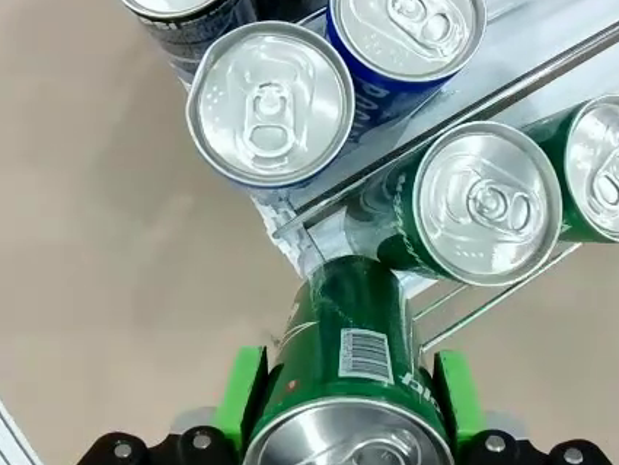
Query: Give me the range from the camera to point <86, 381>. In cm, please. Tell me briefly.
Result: About 29.9 cm from the camera.
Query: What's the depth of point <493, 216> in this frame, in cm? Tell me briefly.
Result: Maybe 15.7 cm.
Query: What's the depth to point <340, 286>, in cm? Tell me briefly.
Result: The camera is 16.0 cm from point <340, 286>.
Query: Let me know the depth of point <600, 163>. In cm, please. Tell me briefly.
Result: About 15.8 cm from the camera.
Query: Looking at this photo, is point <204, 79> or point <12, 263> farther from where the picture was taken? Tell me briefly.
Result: I'd go with point <12, 263>.
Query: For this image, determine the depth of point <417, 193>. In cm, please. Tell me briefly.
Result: Somewhere near 15.8 cm.
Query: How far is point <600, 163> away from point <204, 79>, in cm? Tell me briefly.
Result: About 13.4 cm.
